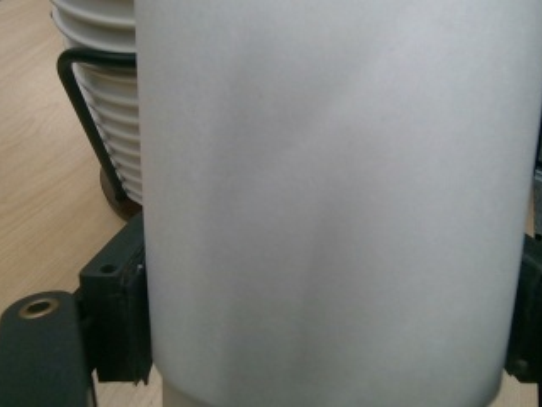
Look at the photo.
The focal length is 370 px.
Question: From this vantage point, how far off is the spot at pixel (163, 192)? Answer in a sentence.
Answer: From where the picture was taken, the spot at pixel (163, 192) is about 6.1 centimeters away.

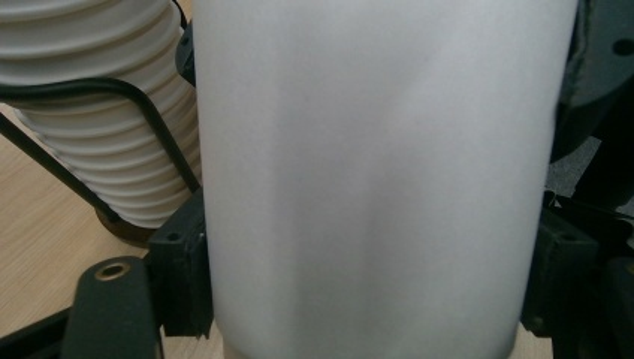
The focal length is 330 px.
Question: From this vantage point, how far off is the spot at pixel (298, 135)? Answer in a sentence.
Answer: From where the picture was taken, the spot at pixel (298, 135) is about 5.2 centimeters away.

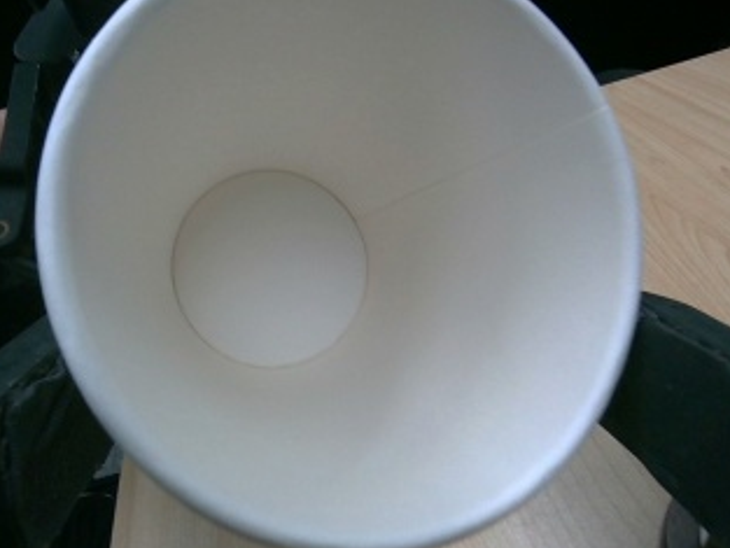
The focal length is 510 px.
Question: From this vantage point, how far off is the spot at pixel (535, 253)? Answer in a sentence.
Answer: From where the picture was taken, the spot at pixel (535, 253) is about 10.2 centimeters away.

